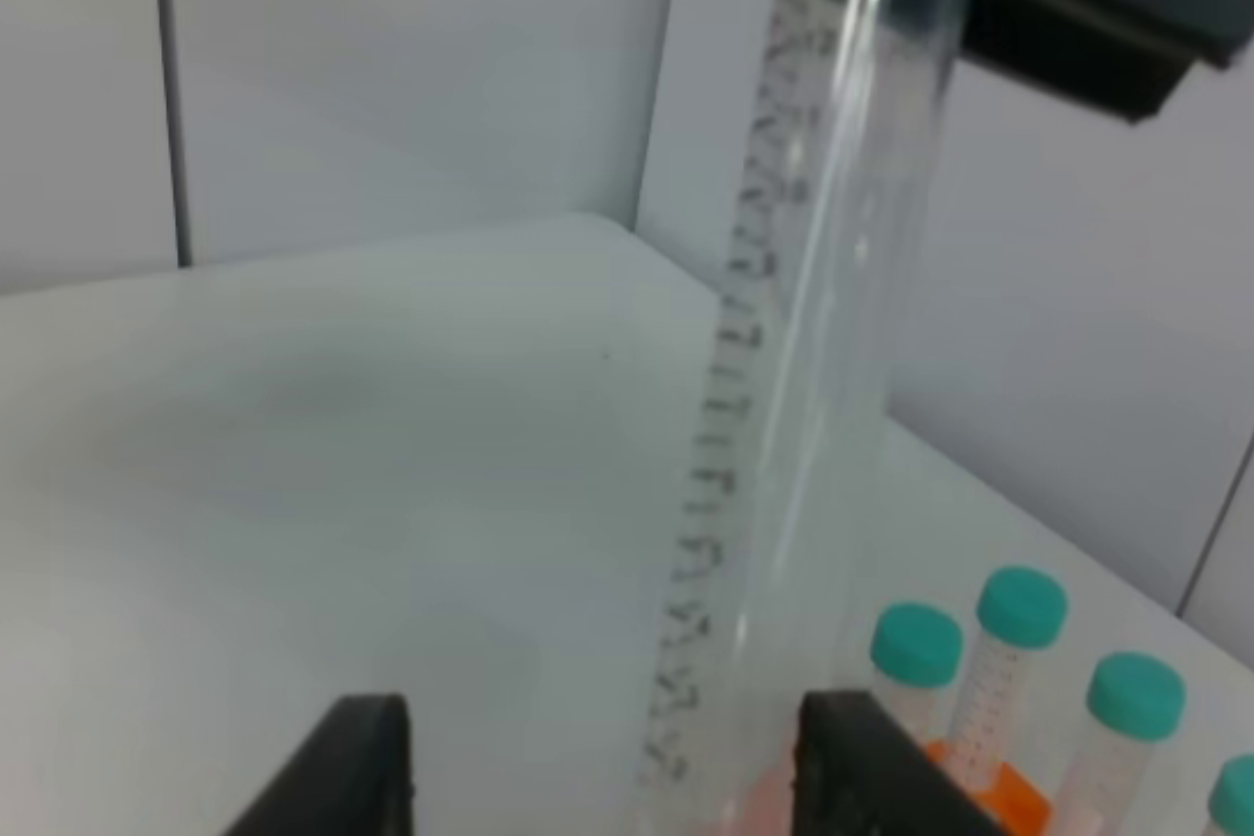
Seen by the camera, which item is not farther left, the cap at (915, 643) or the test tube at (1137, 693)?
the test tube

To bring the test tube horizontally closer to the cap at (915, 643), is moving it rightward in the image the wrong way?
yes

